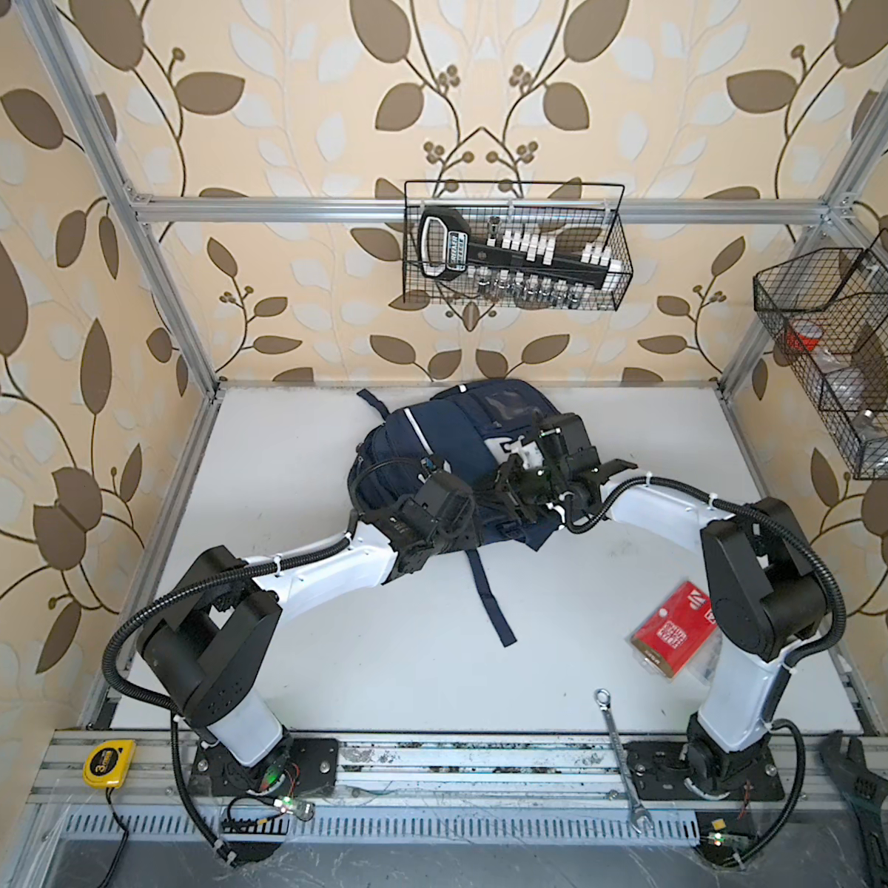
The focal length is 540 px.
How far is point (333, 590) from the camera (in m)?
0.556
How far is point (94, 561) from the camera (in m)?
0.867
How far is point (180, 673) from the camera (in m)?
0.457
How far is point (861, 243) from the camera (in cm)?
85.5
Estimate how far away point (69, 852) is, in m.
0.700
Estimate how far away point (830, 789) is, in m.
0.745
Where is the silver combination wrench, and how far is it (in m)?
(641, 820), 0.710 m
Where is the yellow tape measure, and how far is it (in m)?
(107, 766), 0.739 m
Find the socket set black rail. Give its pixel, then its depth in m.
(445, 249), 0.881 m
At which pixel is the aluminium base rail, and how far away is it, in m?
(393, 789), 0.740 m
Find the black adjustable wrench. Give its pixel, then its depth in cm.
(864, 792), 72.5 cm
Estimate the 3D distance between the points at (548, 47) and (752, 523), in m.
0.695
